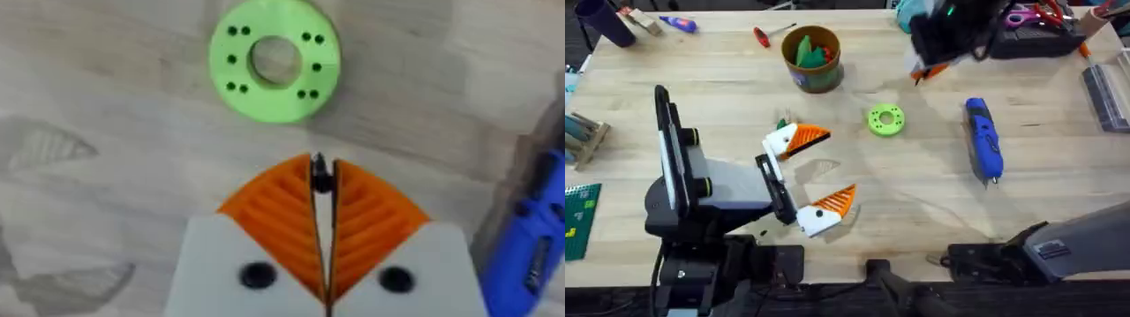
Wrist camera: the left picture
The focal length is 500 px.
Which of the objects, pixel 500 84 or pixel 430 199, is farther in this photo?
pixel 430 199

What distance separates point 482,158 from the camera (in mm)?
369

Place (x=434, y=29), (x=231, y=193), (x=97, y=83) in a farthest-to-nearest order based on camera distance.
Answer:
(x=231, y=193), (x=97, y=83), (x=434, y=29)

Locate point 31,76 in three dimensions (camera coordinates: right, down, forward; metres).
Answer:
(-0.181, -0.060, 0.371)

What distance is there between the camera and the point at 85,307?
0.456m

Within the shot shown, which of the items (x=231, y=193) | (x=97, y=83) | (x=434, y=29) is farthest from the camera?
(x=231, y=193)

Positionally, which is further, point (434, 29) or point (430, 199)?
point (430, 199)

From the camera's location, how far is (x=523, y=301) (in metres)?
0.367

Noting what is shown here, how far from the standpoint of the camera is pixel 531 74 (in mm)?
339

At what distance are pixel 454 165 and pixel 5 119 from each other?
0.342 metres

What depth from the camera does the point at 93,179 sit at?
0.403 metres

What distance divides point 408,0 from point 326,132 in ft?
0.361

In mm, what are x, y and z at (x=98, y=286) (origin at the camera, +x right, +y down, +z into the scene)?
(-158, 111, 445)

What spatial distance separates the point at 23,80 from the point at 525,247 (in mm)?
385

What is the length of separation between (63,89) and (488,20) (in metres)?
0.307

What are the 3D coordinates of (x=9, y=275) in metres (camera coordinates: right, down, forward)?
(-0.234, 0.101, 0.447)

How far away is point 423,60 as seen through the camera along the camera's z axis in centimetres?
34.1

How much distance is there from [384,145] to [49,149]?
0.844 ft

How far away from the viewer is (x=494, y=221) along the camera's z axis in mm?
389

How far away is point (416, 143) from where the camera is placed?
1.207 ft

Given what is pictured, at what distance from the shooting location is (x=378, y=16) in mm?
332

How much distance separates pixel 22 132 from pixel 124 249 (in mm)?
123

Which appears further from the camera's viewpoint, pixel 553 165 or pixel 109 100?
pixel 109 100
